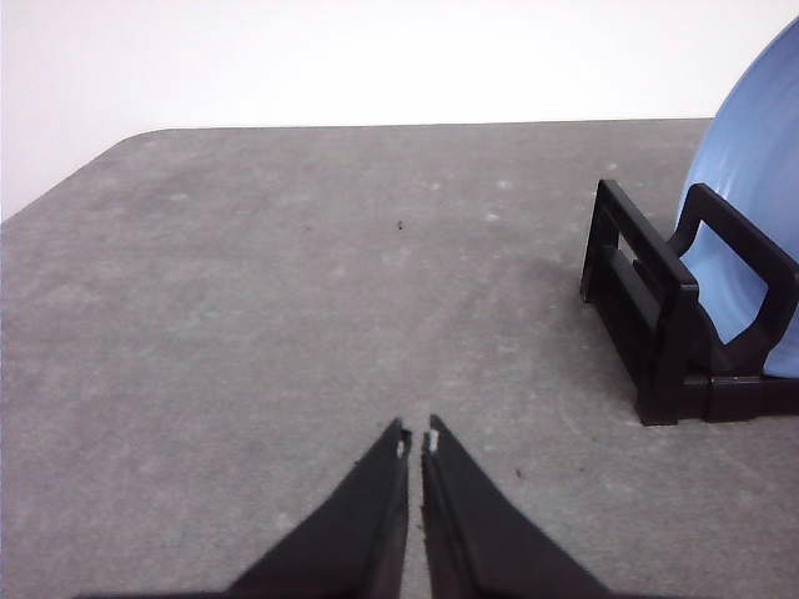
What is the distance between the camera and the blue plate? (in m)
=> 0.342 m
